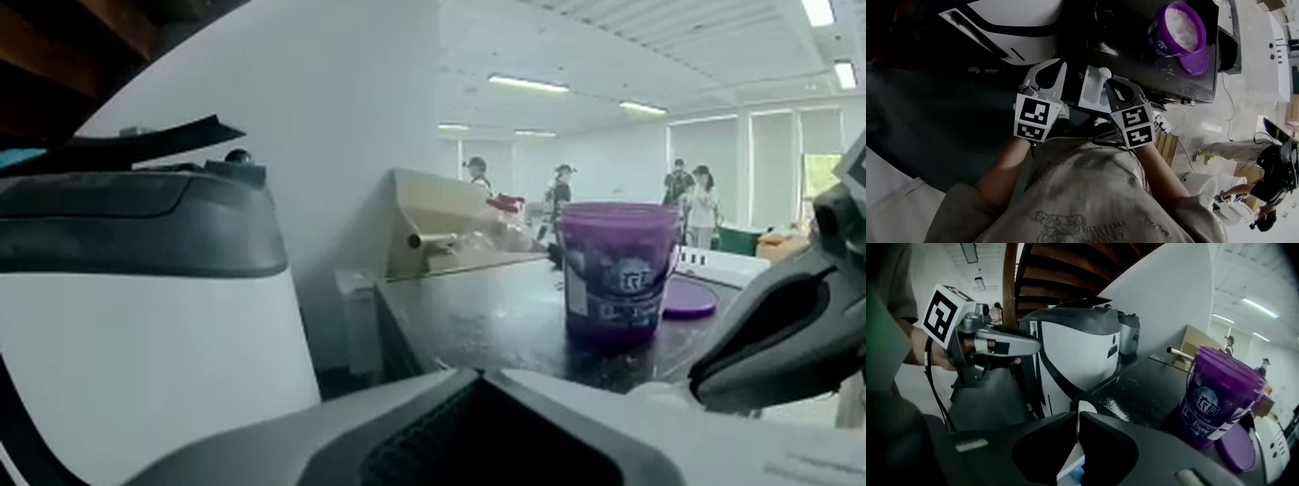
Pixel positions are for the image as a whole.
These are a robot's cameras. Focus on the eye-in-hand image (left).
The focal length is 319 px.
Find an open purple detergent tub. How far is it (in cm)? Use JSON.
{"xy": [614, 268], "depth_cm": 35.3}
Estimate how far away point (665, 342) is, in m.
0.350
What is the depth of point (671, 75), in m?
3.708
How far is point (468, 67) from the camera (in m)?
3.792
